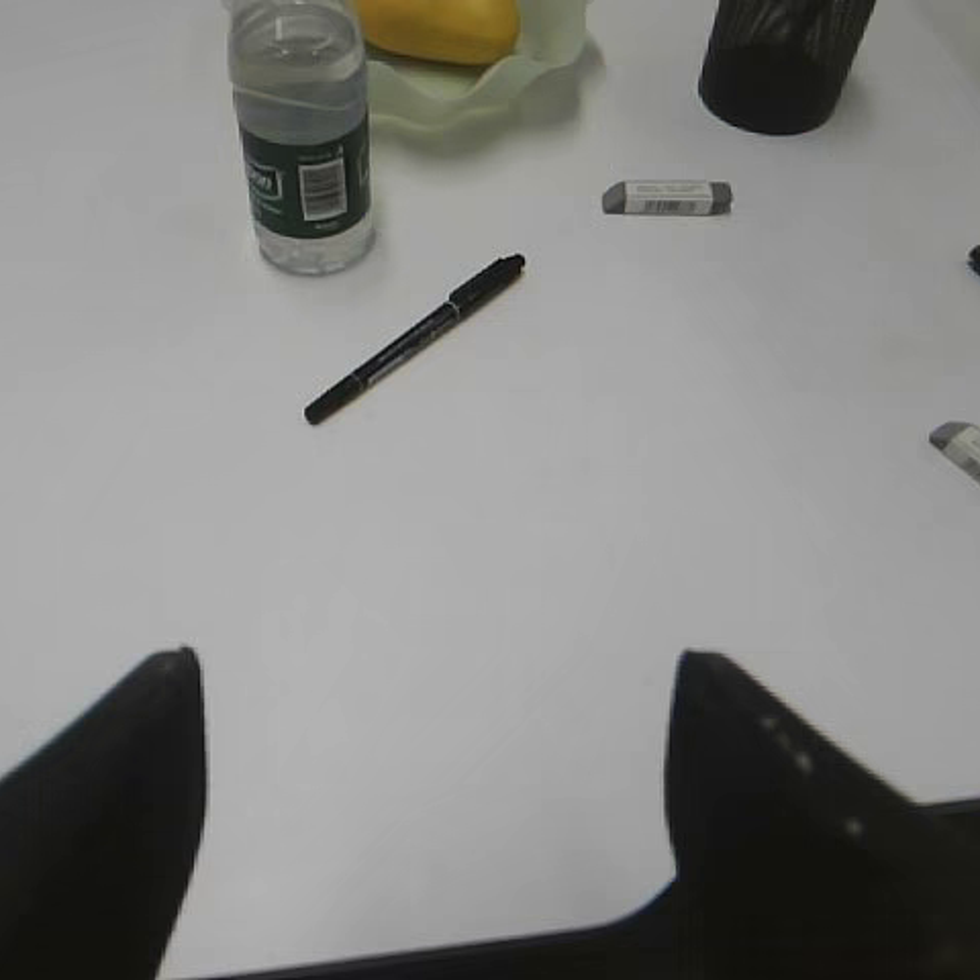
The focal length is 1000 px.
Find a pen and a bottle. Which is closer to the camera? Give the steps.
Pen: pixel (503, 270), depth ~ 48.9 cm
Bottle: pixel (295, 50), depth ~ 41.6 cm
Compare the depths: 41.6 < 48.9
Closer to the camera: bottle
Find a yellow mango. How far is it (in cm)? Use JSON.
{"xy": [458, 31], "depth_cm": 57.1}
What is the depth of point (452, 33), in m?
0.57
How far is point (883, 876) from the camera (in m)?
0.07
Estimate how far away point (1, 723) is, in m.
0.36
